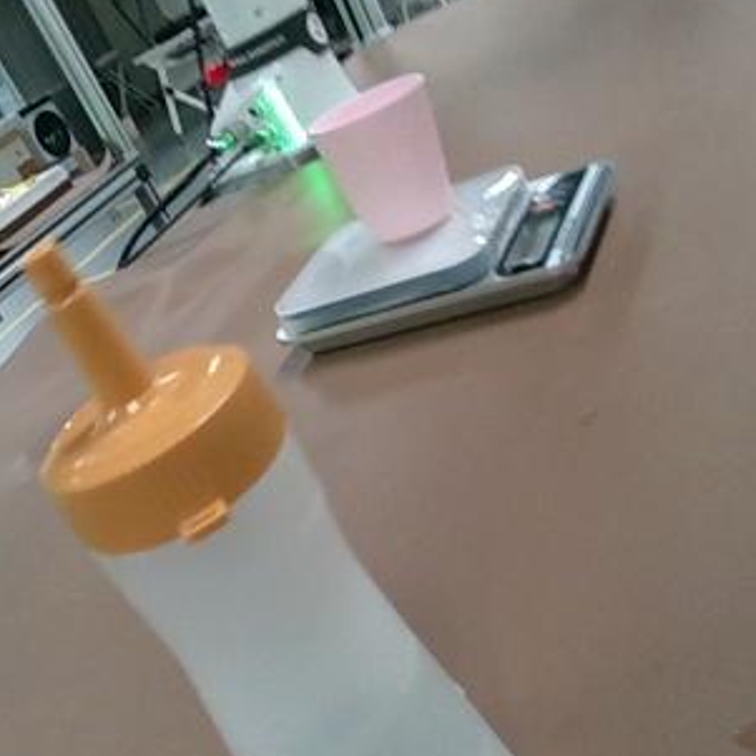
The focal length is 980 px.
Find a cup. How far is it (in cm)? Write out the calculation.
Location: (378, 139)
Edges: (341, 188), (438, 140)
Apparent size = sqrt((438 - 341)^2 + (188 - 140)^2) = 108 px
True size ≈ 6.4 cm
Distance from the camera = focal length * true size / apparent size = 980 * 6.4 / 108 = 58.1 cm
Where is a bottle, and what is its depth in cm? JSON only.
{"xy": [177, 475], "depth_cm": 18.2}
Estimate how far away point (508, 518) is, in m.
0.388
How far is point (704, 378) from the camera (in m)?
0.402
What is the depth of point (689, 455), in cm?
36.7
